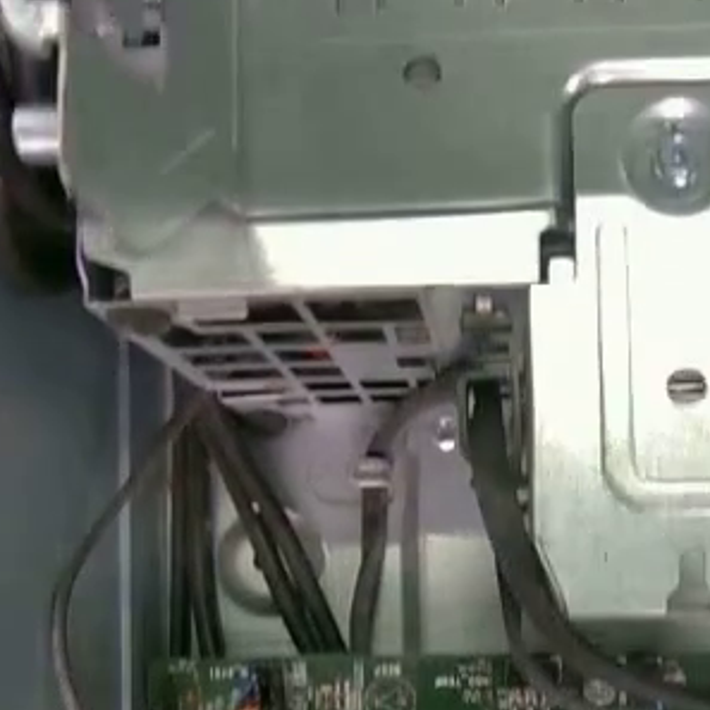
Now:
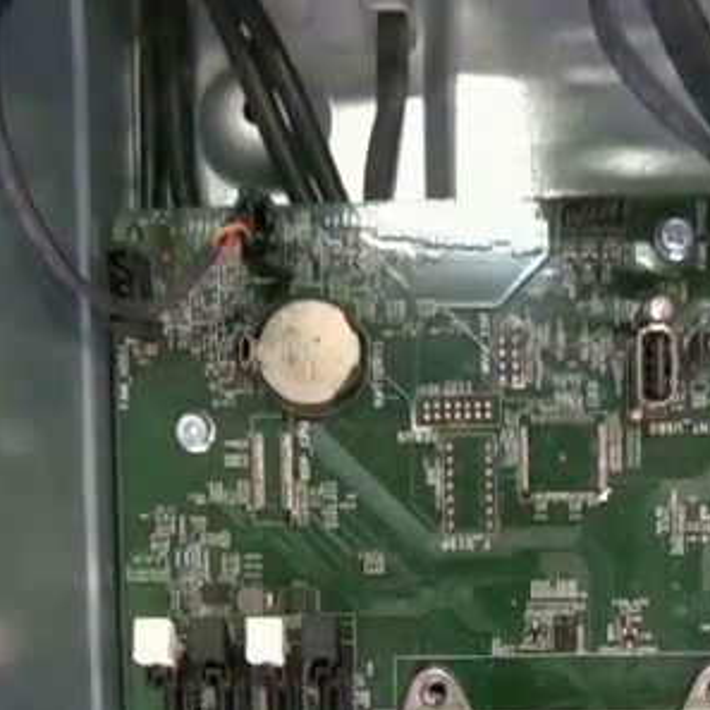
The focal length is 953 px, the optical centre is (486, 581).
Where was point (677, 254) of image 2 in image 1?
[602, 701]
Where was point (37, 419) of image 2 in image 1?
out of view
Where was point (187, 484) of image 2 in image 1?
out of view
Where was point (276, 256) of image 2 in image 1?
[278, 706]
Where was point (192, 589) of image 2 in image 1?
out of view
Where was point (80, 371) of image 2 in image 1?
out of view
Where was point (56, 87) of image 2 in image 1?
[106, 592]
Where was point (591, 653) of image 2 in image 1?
out of view
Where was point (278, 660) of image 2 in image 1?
out of view
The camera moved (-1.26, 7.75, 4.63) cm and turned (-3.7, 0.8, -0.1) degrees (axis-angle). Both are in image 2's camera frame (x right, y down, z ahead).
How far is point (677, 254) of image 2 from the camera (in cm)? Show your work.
Match in image 1: (602, 701)
Lens distortion: small
With the camera's turn undone = (602, 701) rotated by (3.7, -0.8, 0.1) degrees = (588, 639)
Disparity in y = 639 - 254 = 385 px
Pixels from centre = 639 - 581 = 58 px
Depth = (focal length × move down - pixels from centre × move ahead) / disparity = (953 × 7.75 - 58 × 4.63) / 385 = (7385.75 - 268.54) / 385 = 7117.21 / 385 = 18.5 cm
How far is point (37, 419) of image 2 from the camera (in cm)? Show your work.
Match in image 1: out of view, so can't triangulate
Depth by eye ≈ 16.3 cm
